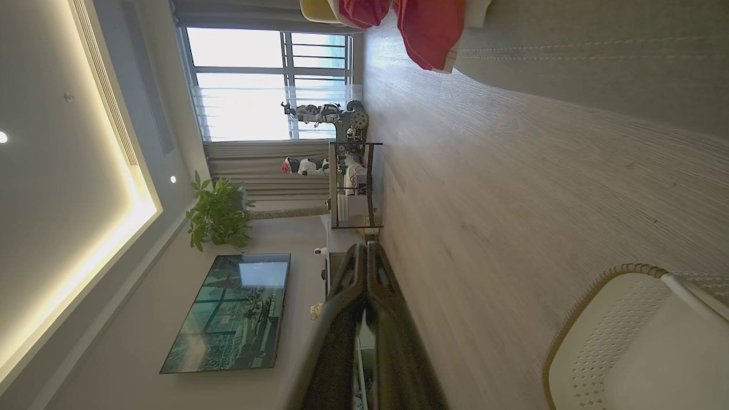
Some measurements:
pixel (504,110)/pixel (357,111) closer to camera	pixel (504,110)
range pixel (504,110) to pixel (137,342)	299 centimeters
sensor-to-pixel (200,321) distance	239 centimeters
greater camera distance (pixel (429,229), pixel (293,64))	pixel (293,64)
pixel (137,342) depth	224 centimeters
pixel (429,229) to pixel (293,64) straight line	326 centimeters
pixel (64,238) depth	237 centimeters
Euclidean distance pixel (357,111) to pixel (64,238)	306 centimeters
